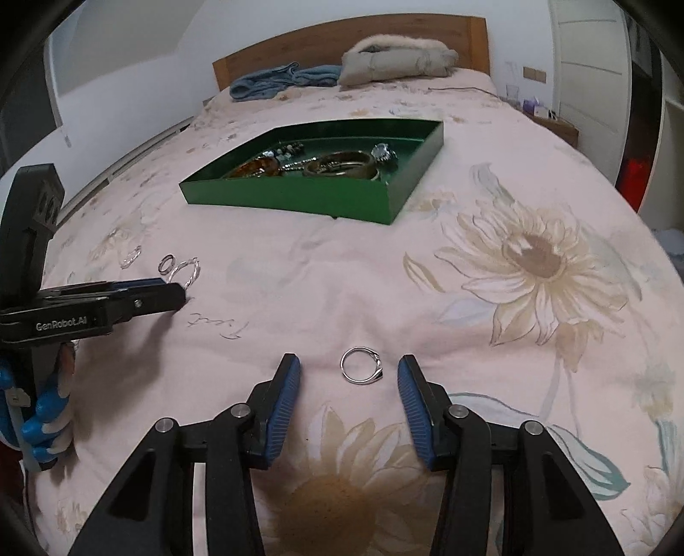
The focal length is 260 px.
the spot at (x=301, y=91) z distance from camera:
106.9 cm
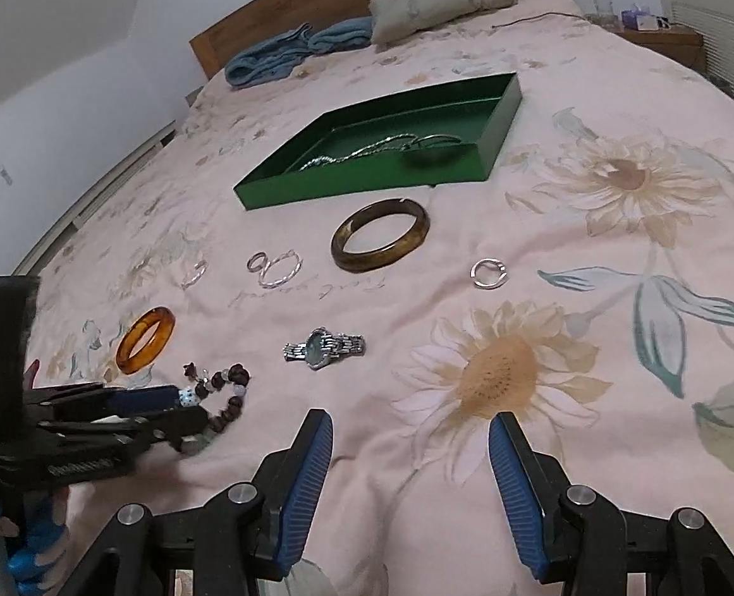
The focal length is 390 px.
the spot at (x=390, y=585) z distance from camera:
12.0 cm
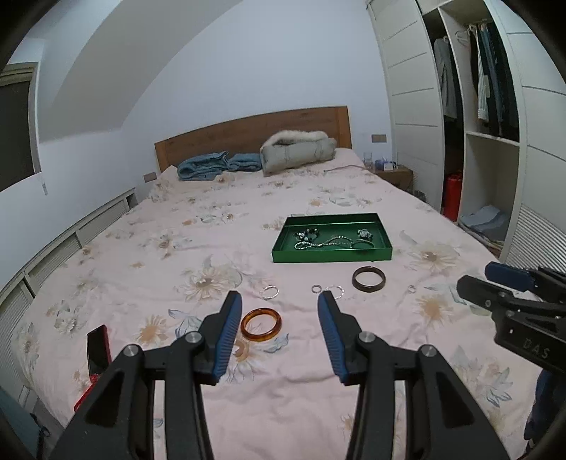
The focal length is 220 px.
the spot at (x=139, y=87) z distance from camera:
143.4 cm
